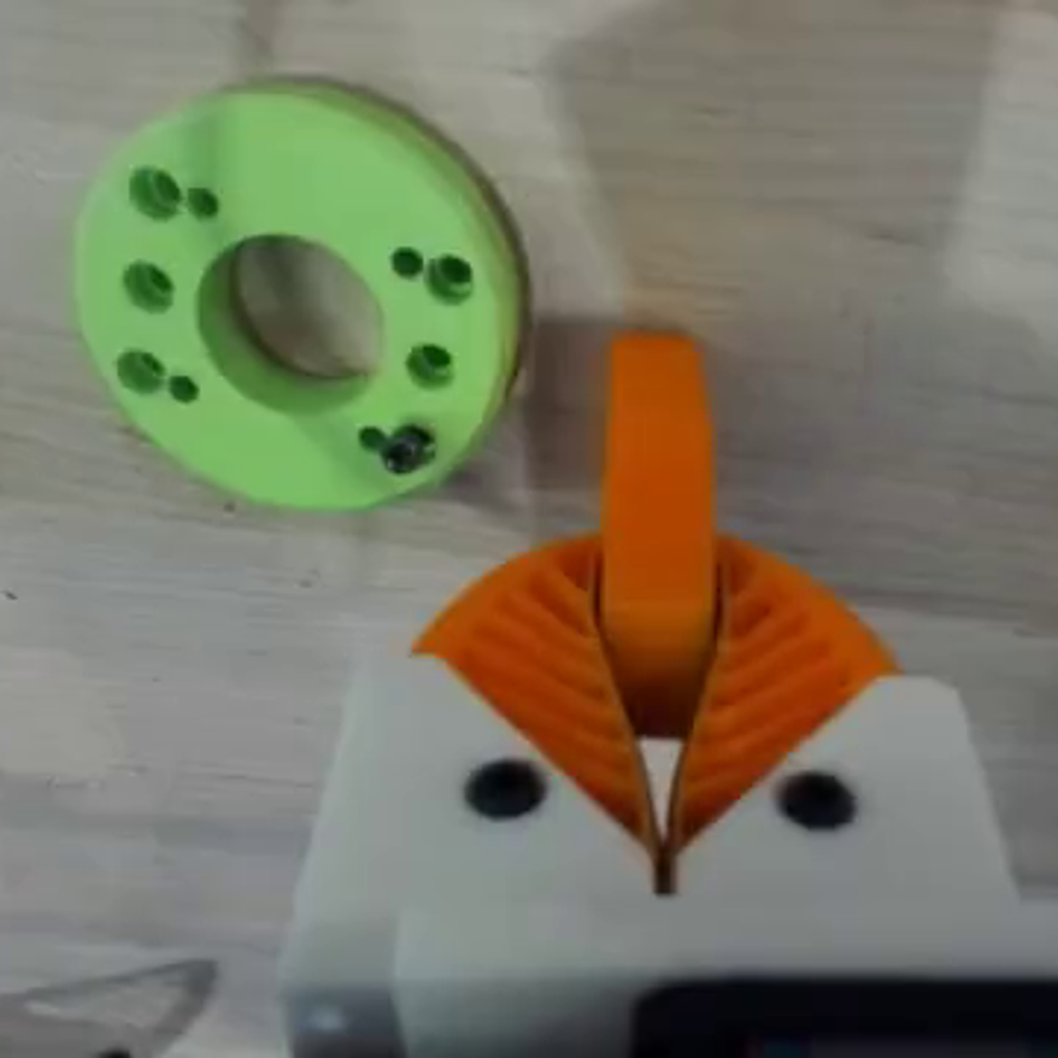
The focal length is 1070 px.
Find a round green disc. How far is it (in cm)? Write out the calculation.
Position in the image: (292, 160)
Opposite edges: (77, 295), (524, 295)
Size in pixels = 524 - 77 = 447 px
Physical size: about 9.0 cm
Distance = focal length * physical size / size in pixels = 1070 * 9.0 / 447 = 21.5 cm
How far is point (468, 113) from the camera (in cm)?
21.6
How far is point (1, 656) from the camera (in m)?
0.285
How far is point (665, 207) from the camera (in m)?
0.225
